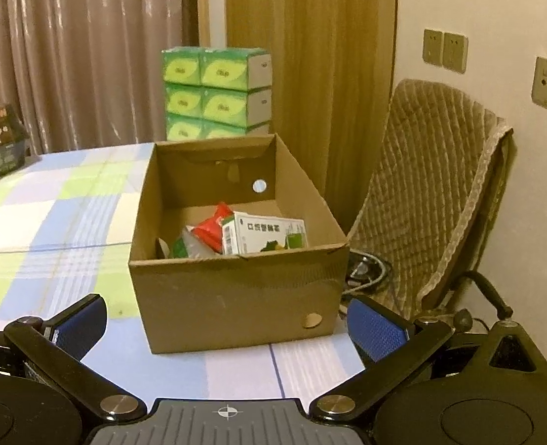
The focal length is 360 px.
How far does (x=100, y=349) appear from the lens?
0.377m

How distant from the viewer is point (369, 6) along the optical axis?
0.891m

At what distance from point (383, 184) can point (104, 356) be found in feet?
2.836

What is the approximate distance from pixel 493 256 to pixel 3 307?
93.7cm

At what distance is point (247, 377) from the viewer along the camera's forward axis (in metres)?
0.365

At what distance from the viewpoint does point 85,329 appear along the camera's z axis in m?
0.099

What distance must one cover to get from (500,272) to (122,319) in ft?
2.490

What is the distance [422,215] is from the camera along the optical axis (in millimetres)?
861

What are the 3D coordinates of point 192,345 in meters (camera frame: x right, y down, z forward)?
(-0.086, 0.135, 0.383)

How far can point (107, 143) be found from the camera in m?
1.710

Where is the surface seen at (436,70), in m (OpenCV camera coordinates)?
(0.428, -0.378, 0.829)

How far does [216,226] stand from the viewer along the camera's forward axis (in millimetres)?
496

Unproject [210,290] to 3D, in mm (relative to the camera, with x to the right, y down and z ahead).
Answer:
(-60, 66, 347)

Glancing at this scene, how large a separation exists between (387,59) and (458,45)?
286mm

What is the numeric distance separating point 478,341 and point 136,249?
1.093 feet

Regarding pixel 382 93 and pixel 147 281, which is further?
pixel 382 93

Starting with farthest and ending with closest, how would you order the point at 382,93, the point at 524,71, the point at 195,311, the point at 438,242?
the point at 382,93 > the point at 438,242 > the point at 524,71 > the point at 195,311

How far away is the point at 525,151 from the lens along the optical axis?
1.999 feet

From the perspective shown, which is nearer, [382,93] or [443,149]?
[443,149]

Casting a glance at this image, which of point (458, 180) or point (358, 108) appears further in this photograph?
point (358, 108)

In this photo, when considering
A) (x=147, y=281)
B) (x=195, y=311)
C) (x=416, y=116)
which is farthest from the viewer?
(x=416, y=116)

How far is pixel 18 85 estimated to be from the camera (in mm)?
1342

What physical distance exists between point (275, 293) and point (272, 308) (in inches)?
0.81
